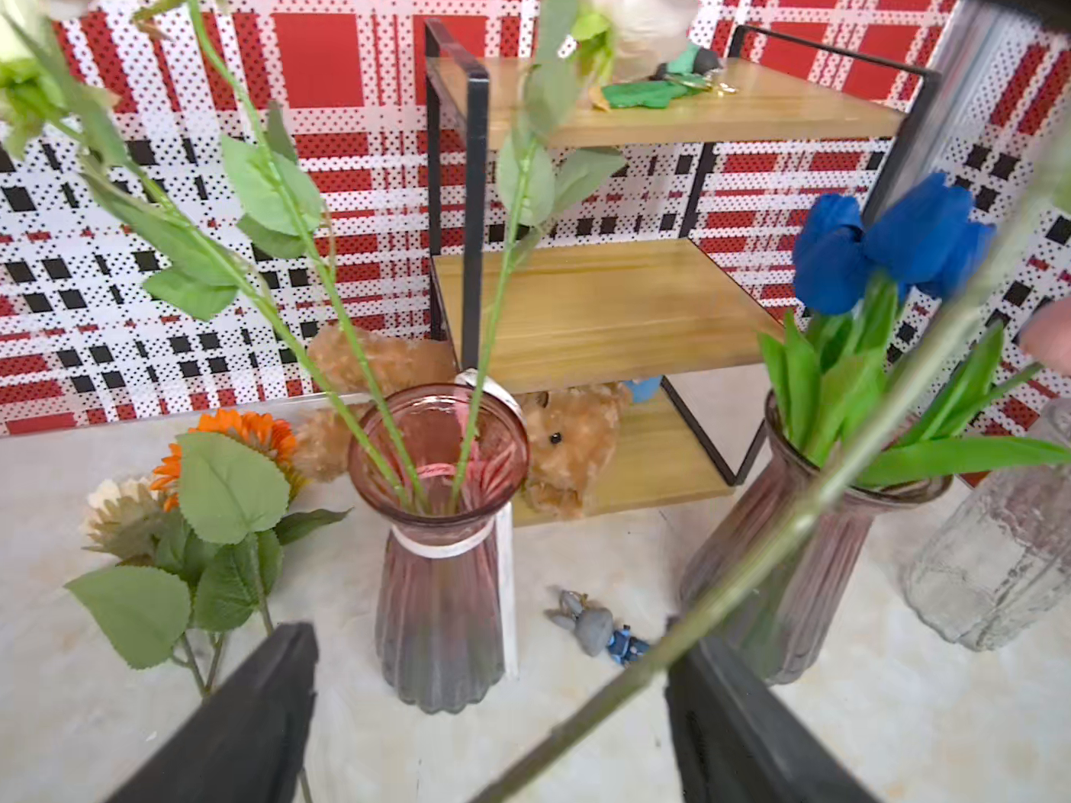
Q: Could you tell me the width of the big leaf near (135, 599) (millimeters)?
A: 67
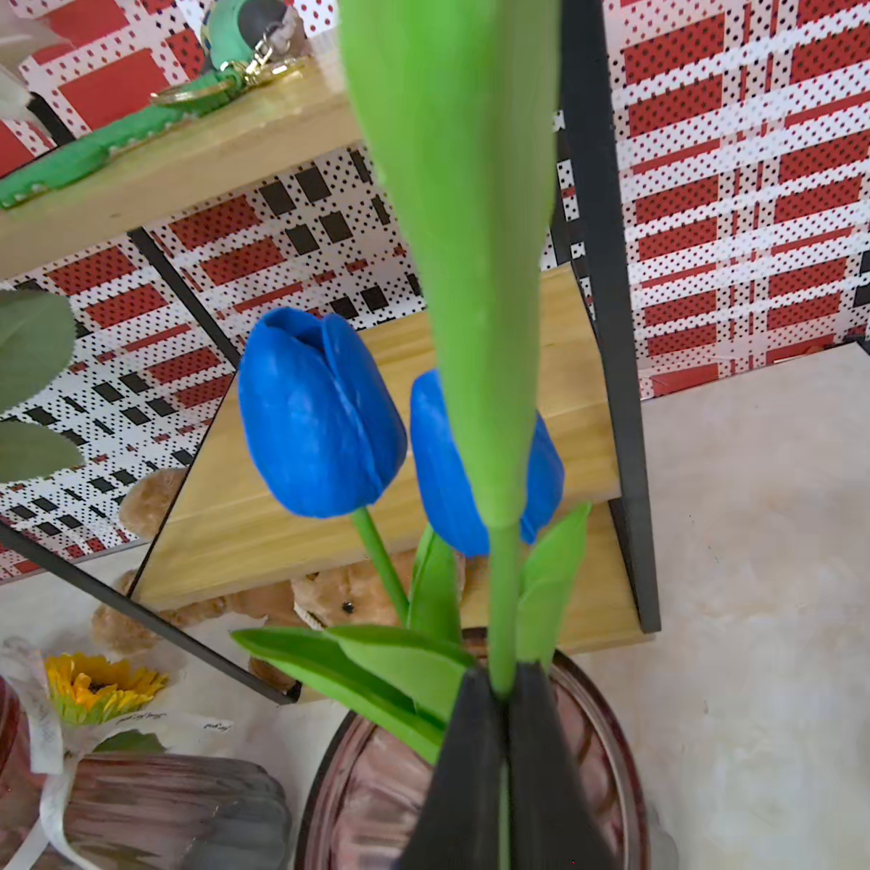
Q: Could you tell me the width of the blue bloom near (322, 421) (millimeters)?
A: 33
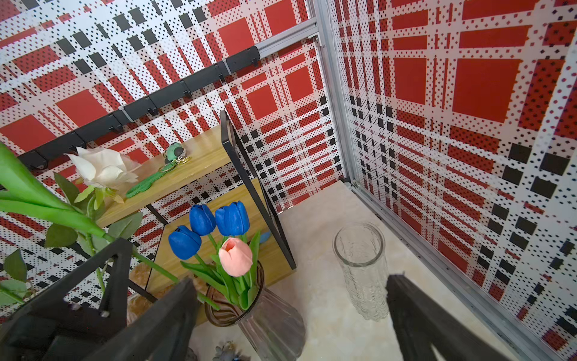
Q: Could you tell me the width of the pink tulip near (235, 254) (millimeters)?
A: 38
